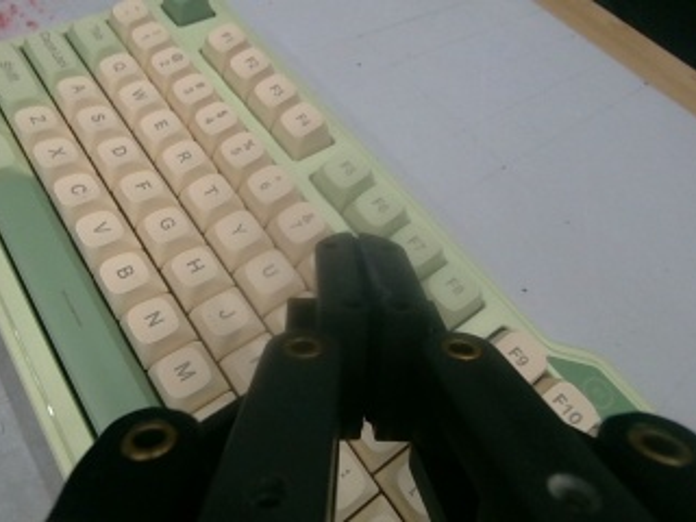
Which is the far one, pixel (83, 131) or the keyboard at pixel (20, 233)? Looks like pixel (83, 131).
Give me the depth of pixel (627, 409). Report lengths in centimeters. Around 15.1 cm.
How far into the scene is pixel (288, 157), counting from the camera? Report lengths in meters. Maybe 0.182 m.
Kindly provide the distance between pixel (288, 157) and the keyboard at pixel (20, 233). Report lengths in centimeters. It's about 9.5 cm.
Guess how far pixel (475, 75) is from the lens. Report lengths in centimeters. Its depth is about 28.8 cm.
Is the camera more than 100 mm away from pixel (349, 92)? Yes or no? yes
